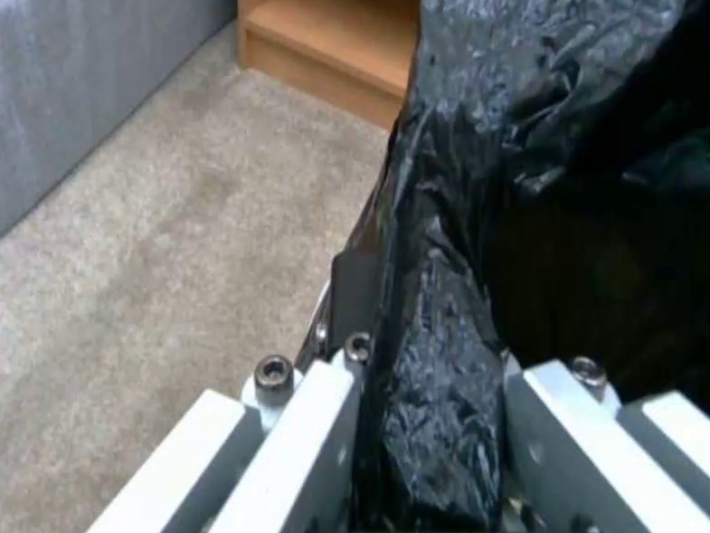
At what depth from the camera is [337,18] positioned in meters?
0.72

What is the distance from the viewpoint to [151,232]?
0.51 m

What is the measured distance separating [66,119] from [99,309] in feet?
0.58

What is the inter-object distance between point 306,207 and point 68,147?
0.923 ft

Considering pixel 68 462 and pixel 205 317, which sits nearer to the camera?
pixel 68 462

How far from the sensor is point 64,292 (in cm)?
44.6

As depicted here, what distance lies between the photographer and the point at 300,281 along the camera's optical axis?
50.7cm

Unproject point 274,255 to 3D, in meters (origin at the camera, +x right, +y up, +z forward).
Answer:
(-0.095, 0.010, 0.520)

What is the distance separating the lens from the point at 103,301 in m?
0.45

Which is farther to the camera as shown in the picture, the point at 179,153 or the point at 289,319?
the point at 179,153

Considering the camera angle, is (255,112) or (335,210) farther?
(255,112)

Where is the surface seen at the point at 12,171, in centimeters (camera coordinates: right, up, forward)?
(-35.3, 7.3, 44.8)

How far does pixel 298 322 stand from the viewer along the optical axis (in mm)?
478

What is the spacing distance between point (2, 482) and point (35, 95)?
28.3 cm

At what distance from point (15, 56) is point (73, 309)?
0.628 feet

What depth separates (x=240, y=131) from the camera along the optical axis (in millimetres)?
626

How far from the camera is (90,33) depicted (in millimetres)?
494

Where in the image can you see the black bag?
(430, 426)
